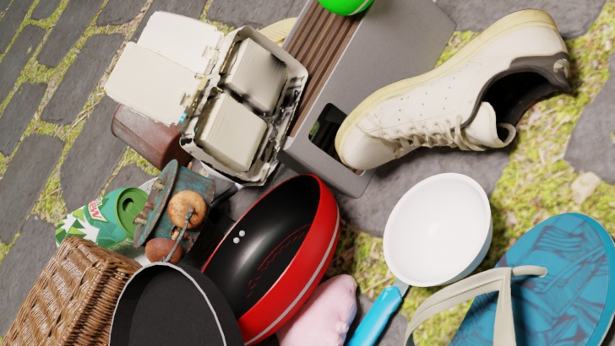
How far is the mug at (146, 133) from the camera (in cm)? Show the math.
Edges: (116, 108), (188, 163)
Real span across the view ≈ 13.3 cm
Apparent span = √((188 - 116)² + (163 - 108)²) = 91 px
Focal length ≈ 780 px
Depth = focal length · real span / apparent span = 780 · 13.3 / 91 = 114.0 cm
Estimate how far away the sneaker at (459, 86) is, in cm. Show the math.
Edges: (346, 166), (564, 40)
Real span across the view ≈ 24.2 cm
Apparent span = √((564 - 346)² + (166 - 40)²) = 252 px
Depth = focal length · real span / apparent span = 780 · 24.2 / 252 = 74.9 cm
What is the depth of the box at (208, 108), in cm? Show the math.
Edges: (118, 58), (277, 165)
Real span across the view ≈ 19.2 cm
Apparent span = √((277 - 118)² + (165 - 58)²) = 192 px
Depth = focal length · real span / apparent span = 780 · 19.2 / 192 = 78.0 cm
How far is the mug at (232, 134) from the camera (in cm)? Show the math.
Edges: (201, 116), (257, 157)
Real span across the view ≈ 8.7 cm
Apparent span = √((257 - 201)² + (157 - 116)²) = 69 px
Depth = focal length · real span / apparent span = 780 · 8.7 / 69 = 98.3 cm
